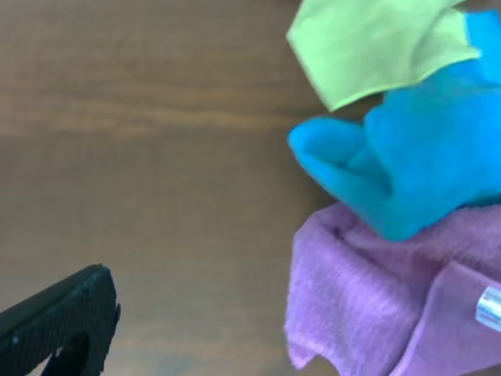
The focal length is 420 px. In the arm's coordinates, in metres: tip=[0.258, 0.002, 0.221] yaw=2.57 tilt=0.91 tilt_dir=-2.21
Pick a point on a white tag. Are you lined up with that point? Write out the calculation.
White tag: pixel (496, 303)
Spot straight below the gripper: (281, 336)
Gap right in the picture ≈ 0.158 m
Gap up in the picture ≈ 0.023 m
Picture right, in the arm's axes = (cos(yaw), sin(yaw)) = (cos(2.57), sin(2.57)) = (-0.841, 0.541)
Picture up, in the arm's axes = (-sin(yaw), cos(yaw)) = (-0.541, -0.841)
Move = gap right × picture right + gap up × picture up = 0.158 × (-0.841, 0.541) + 0.023 × (-0.541, -0.841) = (-0.145, 0.066) m
Target = tip + move = (0.258, 0.002) + (-0.145, 0.066) = (0.113, 0.068) m
Length of the move = √((-0.145)² + 0.066²) = 0.159 m
Lined up (within 0.02 m)? 0.159 ≥ 0.02, so no
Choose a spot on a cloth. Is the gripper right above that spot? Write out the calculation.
Cloth: pixel (384, 294)
Spot straight below the gripper: (281, 336)
Gap right in the picture ≈ 0.073 m
Gap up in the picture ≈ 0.028 m
Picture right, in the arm's axes = (cos(yaw), sin(yaw)) = (cos(2.57), sin(2.57)) = (-0.841, 0.541)
Picture up, in the arm's axes = (-sin(yaw), cos(yaw)) = (-0.541, -0.841)
Move = gap right × picture right + gap up × picture up = 0.073 × (-0.841, 0.541) + 0.028 × (-0.541, -0.841) = (-0.077, 0.016) m
Target = tip + move = (0.258, 0.002) + (-0.077, 0.016) = (0.181, 0.018) m
Length of the move = √((-0.077)² + 0.016²) = 0.079 m
Lined up (within 0.02 m)? 0.079 ≥ 0.02, so no
